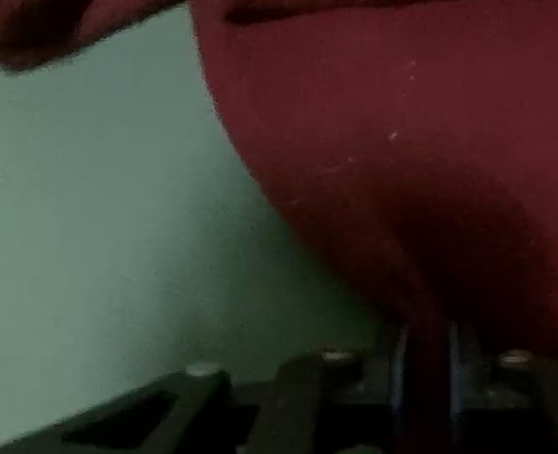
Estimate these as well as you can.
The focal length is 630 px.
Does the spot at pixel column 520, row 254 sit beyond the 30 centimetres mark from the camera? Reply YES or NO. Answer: NO
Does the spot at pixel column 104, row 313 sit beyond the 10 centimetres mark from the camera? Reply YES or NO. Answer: YES
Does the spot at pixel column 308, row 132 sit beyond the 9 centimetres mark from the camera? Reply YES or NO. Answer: YES
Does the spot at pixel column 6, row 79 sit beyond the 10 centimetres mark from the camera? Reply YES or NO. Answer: YES
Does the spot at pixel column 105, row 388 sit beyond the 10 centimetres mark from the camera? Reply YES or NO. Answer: YES
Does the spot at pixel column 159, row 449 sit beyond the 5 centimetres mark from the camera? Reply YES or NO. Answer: YES
